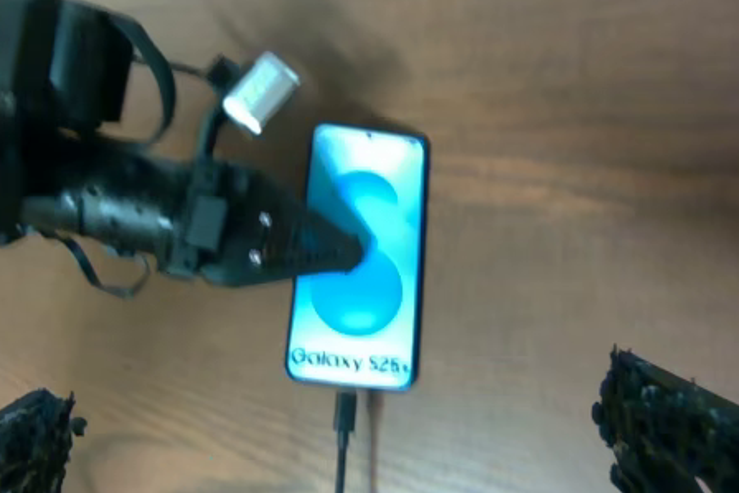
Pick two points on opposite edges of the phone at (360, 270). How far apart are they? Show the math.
Physical span ≈ 15.9 cm
Edges: (348, 384), (377, 130)
Span in the image = √((377 - 348)² + (384 - 130)²) = 256 px
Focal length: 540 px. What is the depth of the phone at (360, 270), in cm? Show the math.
Depth = focal length × physical span / span in the image = 540 × 15.9 / 256 = 33.5 cm
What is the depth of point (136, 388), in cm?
42.1
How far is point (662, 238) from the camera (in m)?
0.271
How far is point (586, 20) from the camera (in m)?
0.323
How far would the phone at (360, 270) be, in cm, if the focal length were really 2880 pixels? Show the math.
Depth = focal length × physical span / span in the image = 2880 × 15.9 / 256 = 178.9 cm
